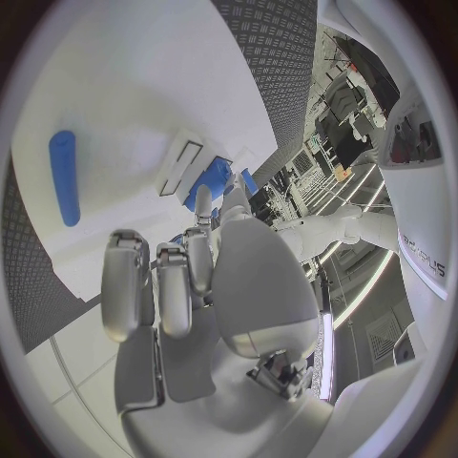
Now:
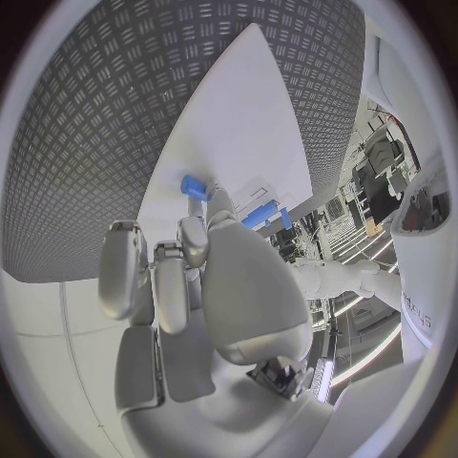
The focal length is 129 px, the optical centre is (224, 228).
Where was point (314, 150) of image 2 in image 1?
[266, 73]
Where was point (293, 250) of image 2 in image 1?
[269, 213]
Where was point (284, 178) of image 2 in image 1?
[231, 125]
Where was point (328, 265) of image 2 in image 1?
[307, 222]
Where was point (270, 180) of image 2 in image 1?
[208, 131]
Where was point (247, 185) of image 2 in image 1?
[171, 147]
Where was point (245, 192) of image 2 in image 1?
[170, 158]
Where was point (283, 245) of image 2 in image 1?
[259, 211]
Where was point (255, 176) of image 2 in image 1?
[176, 127]
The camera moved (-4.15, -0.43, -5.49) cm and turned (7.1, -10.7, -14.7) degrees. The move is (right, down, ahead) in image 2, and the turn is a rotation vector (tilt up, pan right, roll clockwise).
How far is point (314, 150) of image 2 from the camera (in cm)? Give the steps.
Match in image 1: (266, 73)
Lens distortion: too large to triangulate
Depth by eye ≈ 14.0 cm
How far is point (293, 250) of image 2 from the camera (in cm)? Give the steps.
Match in image 1: (269, 213)
Lens distortion: too large to triangulate
Depth by eye ≈ 170.9 cm
